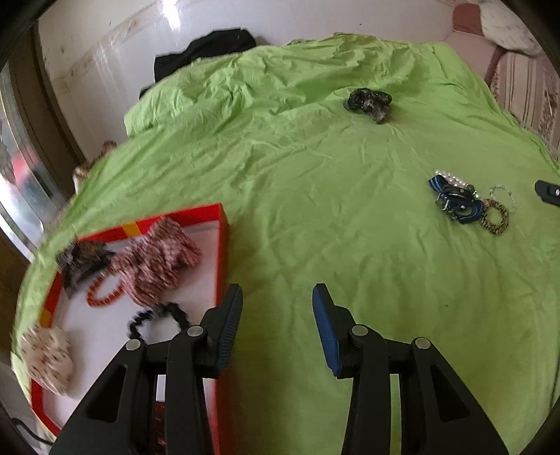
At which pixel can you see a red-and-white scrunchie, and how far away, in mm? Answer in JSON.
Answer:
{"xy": [159, 260], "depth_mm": 161}

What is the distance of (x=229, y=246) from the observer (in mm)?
198

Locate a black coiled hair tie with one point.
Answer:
(160, 315)

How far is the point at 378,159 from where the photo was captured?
0.857 feet

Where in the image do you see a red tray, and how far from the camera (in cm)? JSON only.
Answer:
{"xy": [224, 224], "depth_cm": 20.1}

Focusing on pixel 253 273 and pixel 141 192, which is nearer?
pixel 253 273

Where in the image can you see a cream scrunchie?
[47,361]

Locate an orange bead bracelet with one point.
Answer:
(103, 292)

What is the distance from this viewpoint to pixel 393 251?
6.65 inches

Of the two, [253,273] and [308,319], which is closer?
[308,319]

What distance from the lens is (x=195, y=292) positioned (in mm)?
168

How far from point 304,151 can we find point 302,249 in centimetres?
17.8

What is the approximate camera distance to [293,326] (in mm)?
141

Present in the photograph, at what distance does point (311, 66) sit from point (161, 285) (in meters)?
0.52

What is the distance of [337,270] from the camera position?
0.17 meters

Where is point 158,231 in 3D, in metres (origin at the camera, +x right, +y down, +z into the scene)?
(-0.116, -0.003, 0.185)

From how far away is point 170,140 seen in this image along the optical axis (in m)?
0.39

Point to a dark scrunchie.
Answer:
[82,260]

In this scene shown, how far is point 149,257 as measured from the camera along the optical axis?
6.41 inches

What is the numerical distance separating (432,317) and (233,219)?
20.7 centimetres

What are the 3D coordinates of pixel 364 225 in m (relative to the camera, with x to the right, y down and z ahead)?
(0.082, -0.008, 0.193)

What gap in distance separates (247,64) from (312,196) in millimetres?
429

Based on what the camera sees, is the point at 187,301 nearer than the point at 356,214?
Yes
